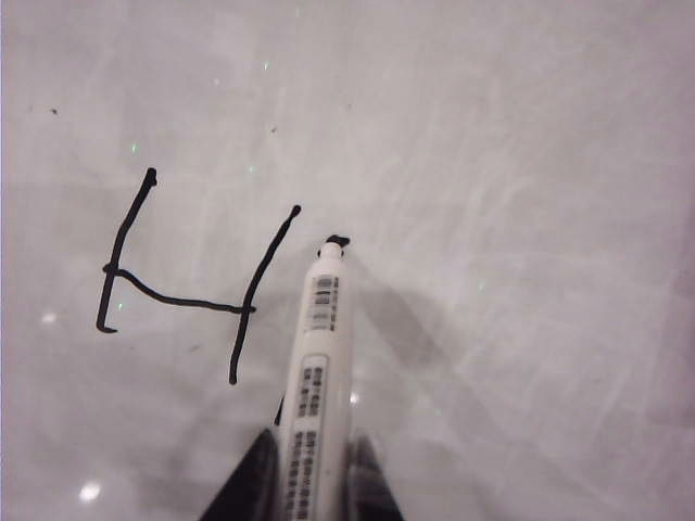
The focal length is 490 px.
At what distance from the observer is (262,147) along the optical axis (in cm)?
16.8

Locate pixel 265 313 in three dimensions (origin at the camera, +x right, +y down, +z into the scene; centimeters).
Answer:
(-3.4, 2.1, 18.8)

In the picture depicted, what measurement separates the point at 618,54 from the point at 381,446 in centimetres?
15.9

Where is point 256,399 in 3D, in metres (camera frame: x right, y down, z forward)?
(-0.039, 0.057, 0.201)

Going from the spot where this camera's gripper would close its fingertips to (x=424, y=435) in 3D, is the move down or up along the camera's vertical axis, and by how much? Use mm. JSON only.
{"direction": "down", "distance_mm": 32}

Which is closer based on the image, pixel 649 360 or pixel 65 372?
pixel 649 360

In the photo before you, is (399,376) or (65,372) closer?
(399,376)

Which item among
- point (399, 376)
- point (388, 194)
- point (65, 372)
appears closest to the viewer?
point (388, 194)

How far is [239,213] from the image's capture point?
177 millimetres

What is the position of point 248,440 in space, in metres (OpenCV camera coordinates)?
(-0.044, 0.076, 0.208)

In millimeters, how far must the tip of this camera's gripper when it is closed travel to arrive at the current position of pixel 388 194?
94

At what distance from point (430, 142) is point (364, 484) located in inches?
4.32

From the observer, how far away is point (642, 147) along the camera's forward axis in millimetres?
149

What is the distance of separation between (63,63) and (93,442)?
6.29 inches

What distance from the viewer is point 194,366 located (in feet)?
0.66

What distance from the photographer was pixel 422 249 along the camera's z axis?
170mm

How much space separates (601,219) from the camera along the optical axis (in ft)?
0.52

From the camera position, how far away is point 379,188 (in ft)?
0.55

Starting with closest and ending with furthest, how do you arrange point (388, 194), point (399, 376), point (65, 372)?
point (388, 194)
point (399, 376)
point (65, 372)

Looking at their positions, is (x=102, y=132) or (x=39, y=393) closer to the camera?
(x=102, y=132)

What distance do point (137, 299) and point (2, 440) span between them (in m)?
0.11

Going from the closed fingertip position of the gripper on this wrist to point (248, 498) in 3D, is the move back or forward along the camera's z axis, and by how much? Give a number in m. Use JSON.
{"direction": "back", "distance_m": 0.018}

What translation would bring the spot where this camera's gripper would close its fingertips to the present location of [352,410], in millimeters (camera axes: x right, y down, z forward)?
(8, 23, 99)

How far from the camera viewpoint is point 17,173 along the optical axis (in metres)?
0.19

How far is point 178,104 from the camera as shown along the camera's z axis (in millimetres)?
169

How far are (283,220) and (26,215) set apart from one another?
0.10 m

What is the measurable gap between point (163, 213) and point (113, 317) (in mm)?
52
